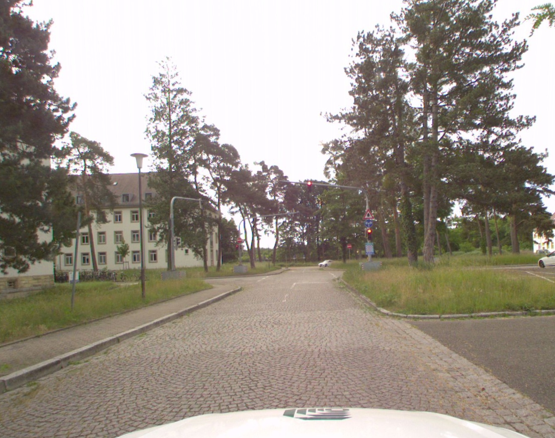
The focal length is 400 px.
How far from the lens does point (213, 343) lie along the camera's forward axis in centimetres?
755

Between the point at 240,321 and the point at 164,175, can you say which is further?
the point at 164,175

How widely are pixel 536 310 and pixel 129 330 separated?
969 centimetres

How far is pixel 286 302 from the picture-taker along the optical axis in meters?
14.0

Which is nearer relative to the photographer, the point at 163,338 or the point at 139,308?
the point at 163,338

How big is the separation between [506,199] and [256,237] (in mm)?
45229

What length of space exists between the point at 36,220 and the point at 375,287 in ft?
46.3

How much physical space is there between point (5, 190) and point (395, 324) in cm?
1260

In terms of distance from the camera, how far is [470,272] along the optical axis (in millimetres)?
13866

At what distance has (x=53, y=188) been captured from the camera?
50.9 feet

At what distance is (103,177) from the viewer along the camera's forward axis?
6170cm

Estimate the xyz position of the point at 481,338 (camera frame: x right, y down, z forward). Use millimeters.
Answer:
(3609, 2071, 6644)

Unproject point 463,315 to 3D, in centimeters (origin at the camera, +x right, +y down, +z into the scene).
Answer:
(458, 233, 935)

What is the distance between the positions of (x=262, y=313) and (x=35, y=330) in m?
5.37

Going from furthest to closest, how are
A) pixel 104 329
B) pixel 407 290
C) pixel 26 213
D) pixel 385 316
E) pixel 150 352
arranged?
1. pixel 26 213
2. pixel 407 290
3. pixel 385 316
4. pixel 104 329
5. pixel 150 352

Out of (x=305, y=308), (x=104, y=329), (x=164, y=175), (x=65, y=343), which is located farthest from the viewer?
(x=164, y=175)

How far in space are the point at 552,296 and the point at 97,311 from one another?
12515 millimetres

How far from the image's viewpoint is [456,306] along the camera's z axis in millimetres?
9778

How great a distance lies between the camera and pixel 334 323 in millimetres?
8963

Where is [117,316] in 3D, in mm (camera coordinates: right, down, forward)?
(-4561, 2821, 11919)

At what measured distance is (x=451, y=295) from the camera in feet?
34.7

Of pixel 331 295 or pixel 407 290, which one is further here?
pixel 331 295

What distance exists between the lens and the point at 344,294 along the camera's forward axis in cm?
1692
